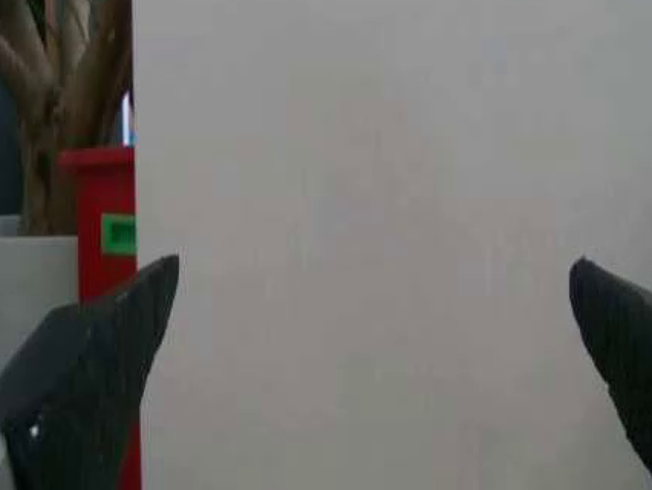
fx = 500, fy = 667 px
Depth of the point at (504,212) from the viewer? Measure in cm. Answer: About 42.4 cm from the camera.
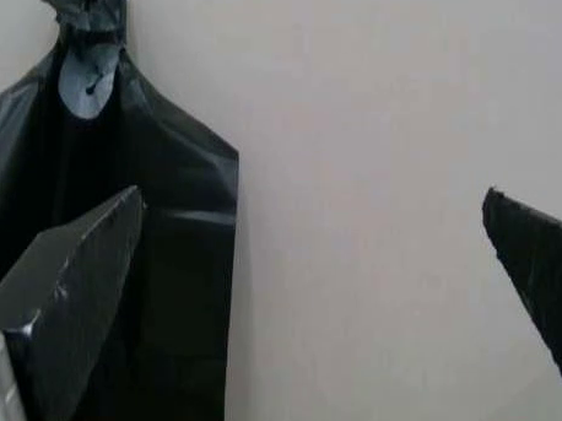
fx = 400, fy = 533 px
Depth of the point at (416,341) from the viewer? Measure in cm. Answer: About 42.8 cm from the camera.
